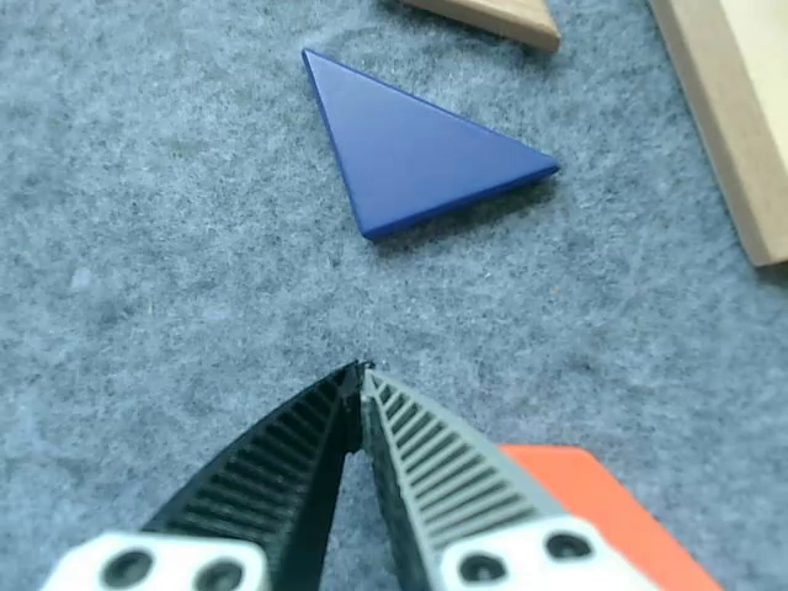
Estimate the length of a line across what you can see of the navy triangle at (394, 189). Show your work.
Physical size ≈ 3.3 cm
Opposite edges: (373, 239), (432, 105)
Apparent size = √((432 - 373)² + (239 - 105)²) = 146 px
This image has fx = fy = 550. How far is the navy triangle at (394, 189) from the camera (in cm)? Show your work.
Distance from the camera = focal length × physical size / apparent size = 550 × 3.3 / 146 = 12.4 cm
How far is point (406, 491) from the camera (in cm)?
8.6
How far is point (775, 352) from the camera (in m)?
0.122
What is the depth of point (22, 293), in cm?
14.4
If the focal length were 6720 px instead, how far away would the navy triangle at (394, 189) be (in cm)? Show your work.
Distance from the camera = focal length × physical size / apparent size = 6720 × 3.3 / 146 = 151.9 cm
